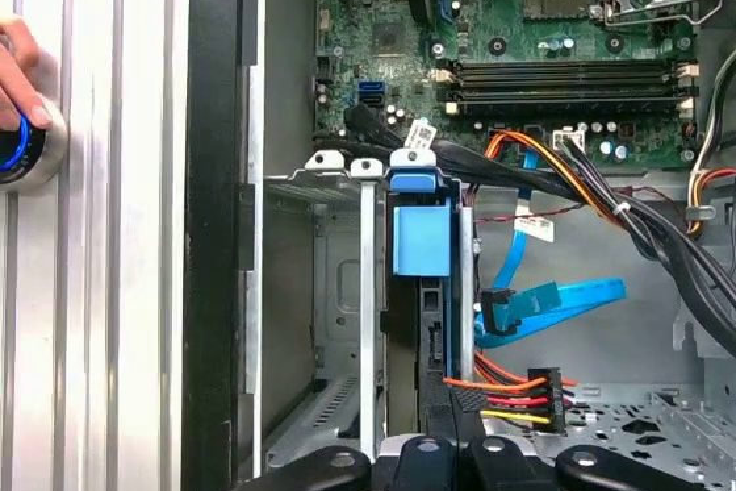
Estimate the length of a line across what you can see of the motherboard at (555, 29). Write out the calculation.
Actual span ≈ 24.2 cm
Opposite edges: (317, 29), (693, 29)
Span in pixels = 693 - 317 = 376 px
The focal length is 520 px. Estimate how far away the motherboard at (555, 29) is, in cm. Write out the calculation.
Distance from the camera = focal length * actual span / span in pixels = 520 * 24.2 / 376 = 33.5 cm
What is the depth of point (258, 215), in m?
0.19
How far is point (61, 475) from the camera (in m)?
0.37
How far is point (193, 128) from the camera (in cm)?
18.8
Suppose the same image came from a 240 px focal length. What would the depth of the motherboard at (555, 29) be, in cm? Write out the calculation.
Distance from the camera = focal length * actual span / span in pixels = 240 * 24.2 / 376 = 15.4 cm
